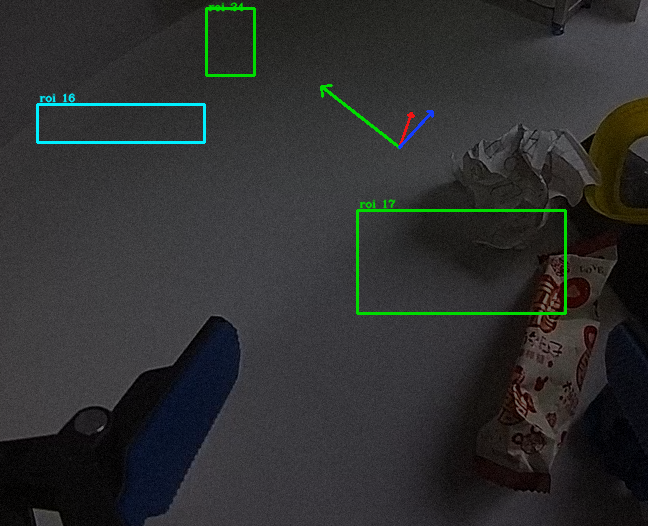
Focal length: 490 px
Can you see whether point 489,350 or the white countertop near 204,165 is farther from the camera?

white countertop near 204,165

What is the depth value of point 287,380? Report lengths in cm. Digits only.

21.6

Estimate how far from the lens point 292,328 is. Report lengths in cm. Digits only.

23.0

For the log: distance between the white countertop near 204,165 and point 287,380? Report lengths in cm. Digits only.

15.0

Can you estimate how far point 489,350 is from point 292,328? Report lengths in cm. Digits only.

9.2

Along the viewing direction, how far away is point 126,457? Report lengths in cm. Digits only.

7.4

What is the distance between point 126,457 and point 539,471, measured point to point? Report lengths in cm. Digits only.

13.7

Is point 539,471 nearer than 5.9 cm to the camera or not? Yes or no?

No

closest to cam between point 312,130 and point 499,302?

point 499,302

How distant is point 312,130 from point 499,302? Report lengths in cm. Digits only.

15.9

